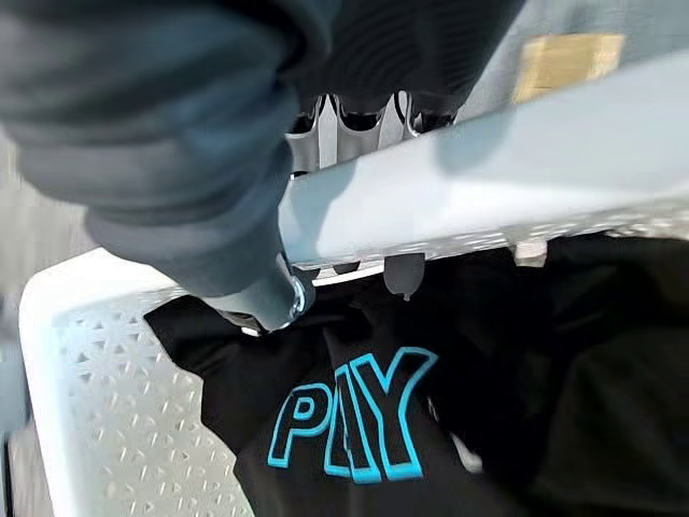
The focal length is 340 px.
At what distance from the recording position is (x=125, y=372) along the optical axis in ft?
0.525

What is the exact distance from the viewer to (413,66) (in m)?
0.064

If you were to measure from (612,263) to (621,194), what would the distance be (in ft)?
0.342

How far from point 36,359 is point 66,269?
0.040 meters

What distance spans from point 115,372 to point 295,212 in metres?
0.125

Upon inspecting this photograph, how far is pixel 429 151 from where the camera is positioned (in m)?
0.078

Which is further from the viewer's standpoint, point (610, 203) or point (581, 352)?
point (581, 352)

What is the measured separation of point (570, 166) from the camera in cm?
6.8

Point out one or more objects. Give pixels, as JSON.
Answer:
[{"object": "tan tag", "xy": [565, 59]}]

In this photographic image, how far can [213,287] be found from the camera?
0.225 ft

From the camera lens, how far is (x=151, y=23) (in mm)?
34

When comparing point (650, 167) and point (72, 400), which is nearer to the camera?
point (650, 167)

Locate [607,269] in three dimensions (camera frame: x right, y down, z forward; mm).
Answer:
(121, -2, 147)

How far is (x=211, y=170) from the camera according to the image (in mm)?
48

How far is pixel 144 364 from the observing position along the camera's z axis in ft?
0.544

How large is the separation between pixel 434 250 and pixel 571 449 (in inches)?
3.72

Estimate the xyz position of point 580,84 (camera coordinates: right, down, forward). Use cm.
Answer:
(4.8, -3.6, 6.4)
